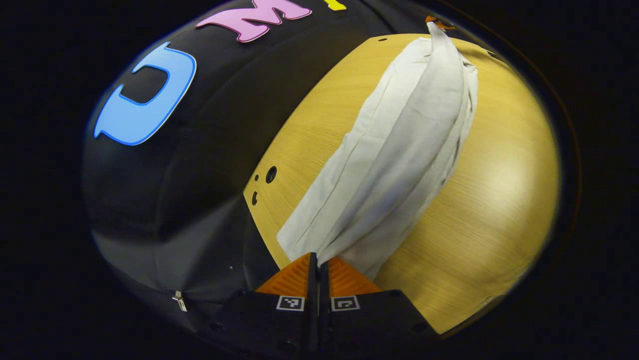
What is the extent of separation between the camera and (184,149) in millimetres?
295

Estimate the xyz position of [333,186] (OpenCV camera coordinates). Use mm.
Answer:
(24, 7, 264)

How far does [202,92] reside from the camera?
24.4cm

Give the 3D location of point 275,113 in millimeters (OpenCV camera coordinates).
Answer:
(-141, -257, 464)

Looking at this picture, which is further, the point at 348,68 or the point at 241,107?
the point at 348,68

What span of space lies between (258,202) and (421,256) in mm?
409

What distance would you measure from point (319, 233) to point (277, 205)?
156 mm

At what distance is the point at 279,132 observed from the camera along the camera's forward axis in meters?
0.53

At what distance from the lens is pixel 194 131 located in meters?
0.29

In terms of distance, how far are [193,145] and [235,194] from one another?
273mm

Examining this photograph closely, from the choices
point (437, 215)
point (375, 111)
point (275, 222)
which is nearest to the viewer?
point (437, 215)

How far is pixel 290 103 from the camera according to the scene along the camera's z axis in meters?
0.48

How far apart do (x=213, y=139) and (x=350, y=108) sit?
1.216ft

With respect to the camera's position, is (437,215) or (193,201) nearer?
(437,215)

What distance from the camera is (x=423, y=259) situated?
0.13 metres

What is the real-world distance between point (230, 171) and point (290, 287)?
1.579 feet

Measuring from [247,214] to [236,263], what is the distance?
0.22m

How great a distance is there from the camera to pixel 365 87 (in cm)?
34.0

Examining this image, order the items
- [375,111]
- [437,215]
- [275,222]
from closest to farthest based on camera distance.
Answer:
[437,215], [375,111], [275,222]

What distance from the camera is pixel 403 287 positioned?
12.9 centimetres

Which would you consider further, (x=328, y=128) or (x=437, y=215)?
(x=328, y=128)

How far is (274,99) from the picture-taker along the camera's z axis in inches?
16.69

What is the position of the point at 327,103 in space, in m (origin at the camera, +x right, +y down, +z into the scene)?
(0.026, -0.263, 0.414)
